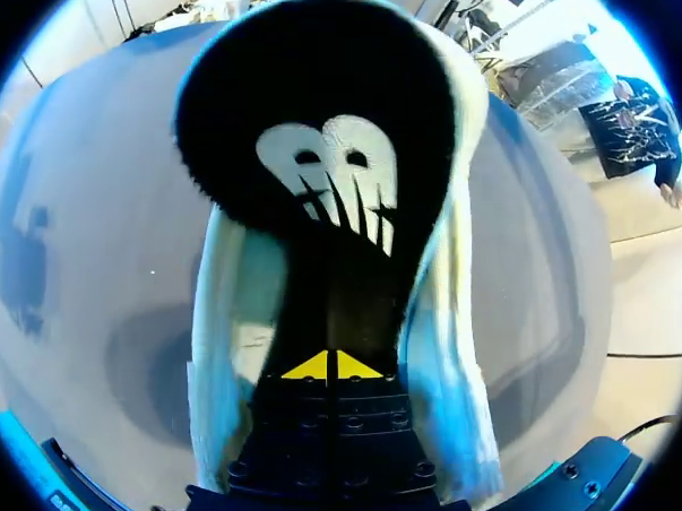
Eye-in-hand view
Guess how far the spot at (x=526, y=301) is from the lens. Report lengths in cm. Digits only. 18.5
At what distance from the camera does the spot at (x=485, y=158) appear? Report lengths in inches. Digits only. 7.7
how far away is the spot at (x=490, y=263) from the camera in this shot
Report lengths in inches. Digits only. 6.9
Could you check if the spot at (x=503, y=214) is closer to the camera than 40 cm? yep
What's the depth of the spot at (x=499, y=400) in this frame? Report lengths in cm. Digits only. 16.3
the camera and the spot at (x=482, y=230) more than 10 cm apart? yep
